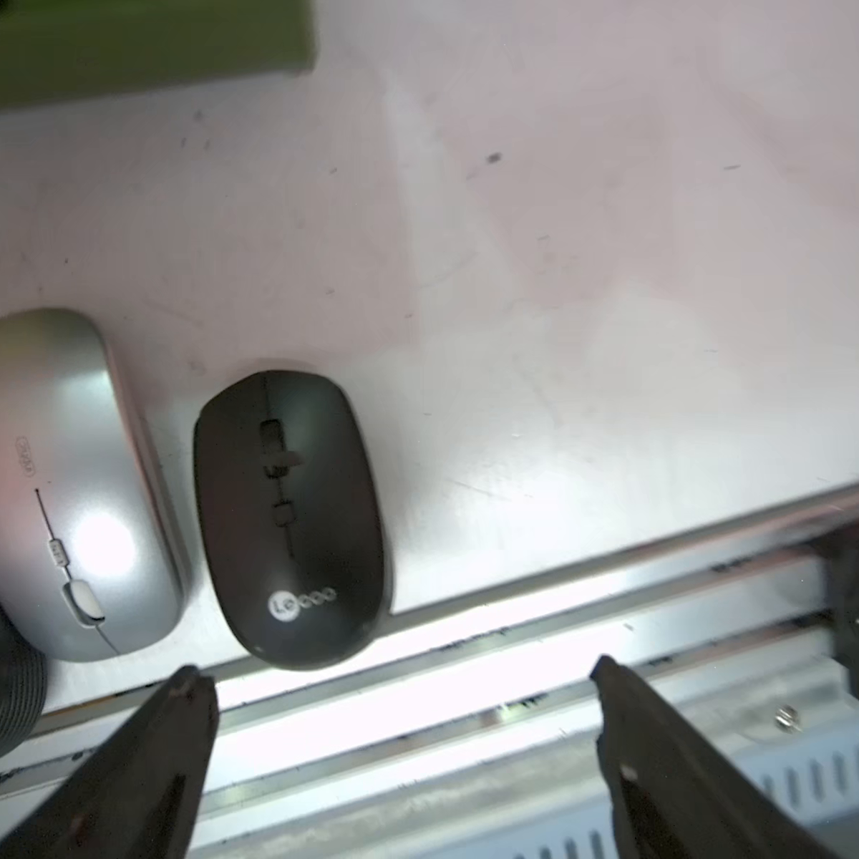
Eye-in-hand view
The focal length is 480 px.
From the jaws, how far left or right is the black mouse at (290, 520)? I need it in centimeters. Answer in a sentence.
For the fingers to line up with the black mouse at (290, 520), the hand should shift 3.3 cm left.
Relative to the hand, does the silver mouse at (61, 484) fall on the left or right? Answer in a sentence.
With the gripper as reference, the silver mouse at (61, 484) sits to the left.
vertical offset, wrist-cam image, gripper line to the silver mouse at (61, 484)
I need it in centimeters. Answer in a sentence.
From the hand camera's perspective, the silver mouse at (61, 484) is offset from the gripper centerline by 0.6 cm up.
